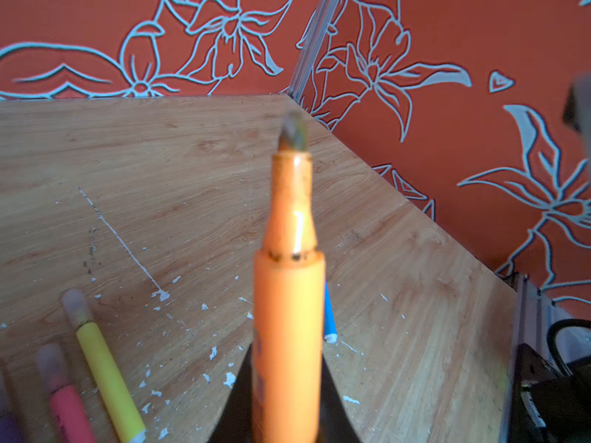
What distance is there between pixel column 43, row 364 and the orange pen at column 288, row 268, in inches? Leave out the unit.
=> 10.0
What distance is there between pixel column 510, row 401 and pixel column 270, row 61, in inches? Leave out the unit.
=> 30.7
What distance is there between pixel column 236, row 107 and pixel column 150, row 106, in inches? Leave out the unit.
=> 7.3
